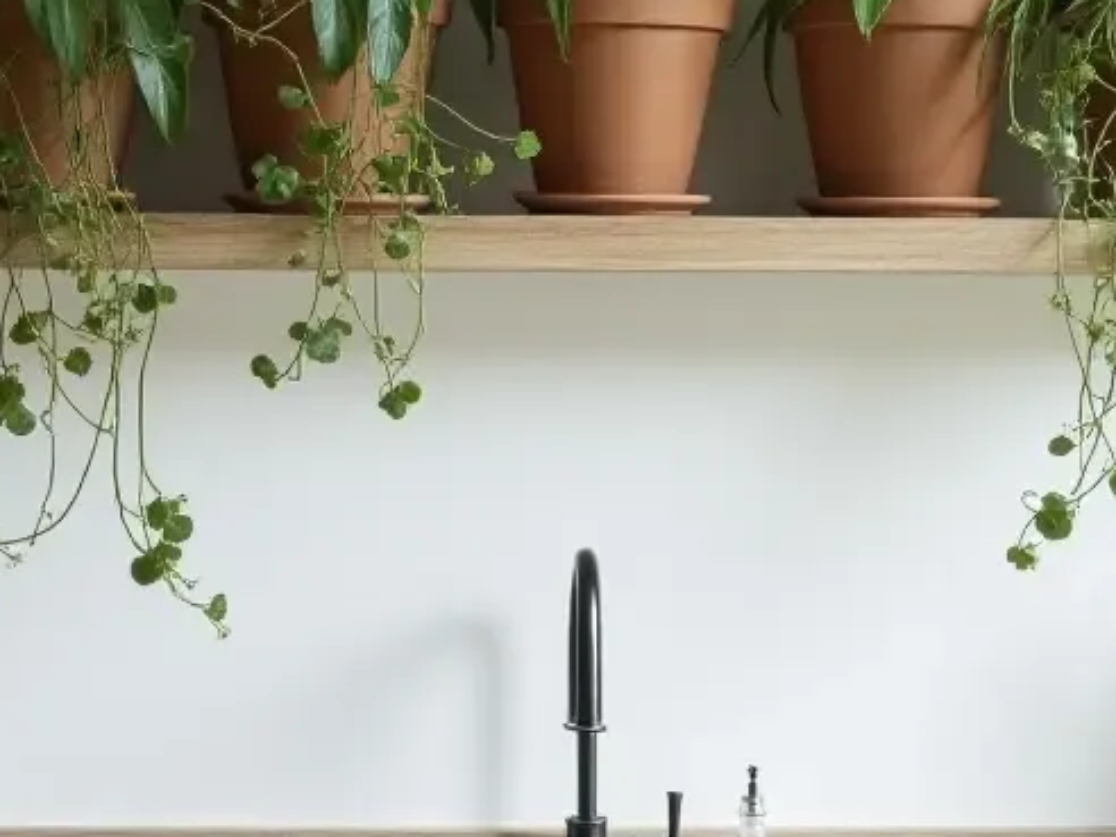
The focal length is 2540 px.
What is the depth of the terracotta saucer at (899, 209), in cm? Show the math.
Edges: (799, 206), (1000, 206)
Actual span ≈ 20.5 cm
Span in the image = 1000 - 799 = 201 px
Depth = focal length * actual span / span in the image = 2540 * 20.5 / 201 = 259.1 cm
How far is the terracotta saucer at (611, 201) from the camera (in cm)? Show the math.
Edges: (517, 202), (710, 205)
Actual span ≈ 19.7 cm
Span in the image = sqrt((710 - 517)^2 + (205 - 202)^2) = 193 px
Depth = focal length * actual span / span in the image = 2540 * 19.7 / 193 = 259.3 cm
